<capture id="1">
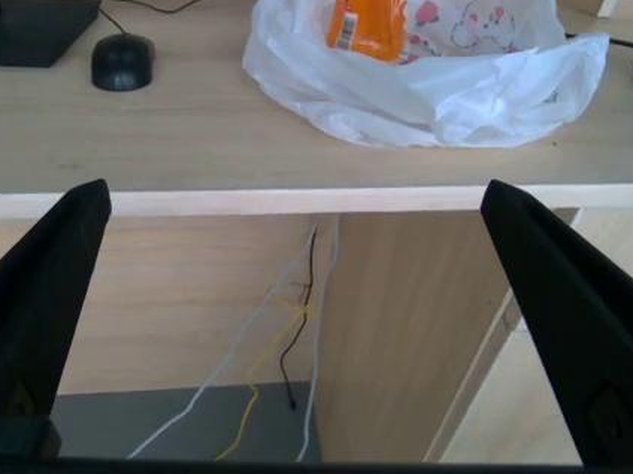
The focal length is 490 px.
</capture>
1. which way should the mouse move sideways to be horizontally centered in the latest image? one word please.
Right
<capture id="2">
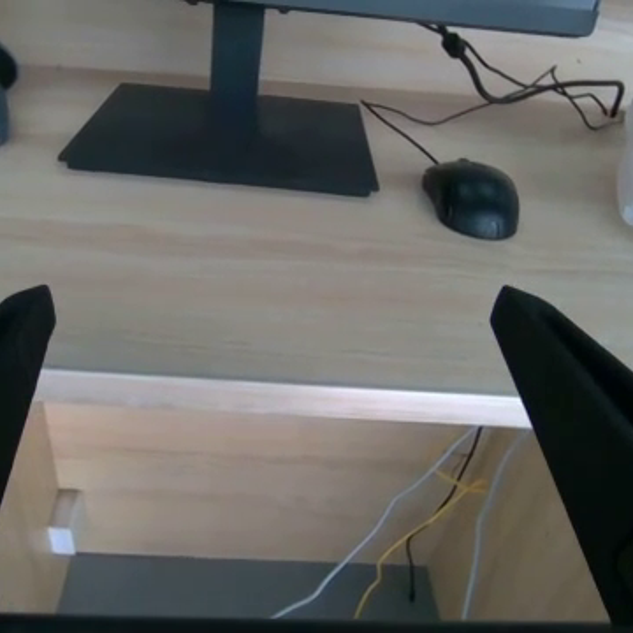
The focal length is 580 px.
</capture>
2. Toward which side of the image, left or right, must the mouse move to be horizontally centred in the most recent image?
Left
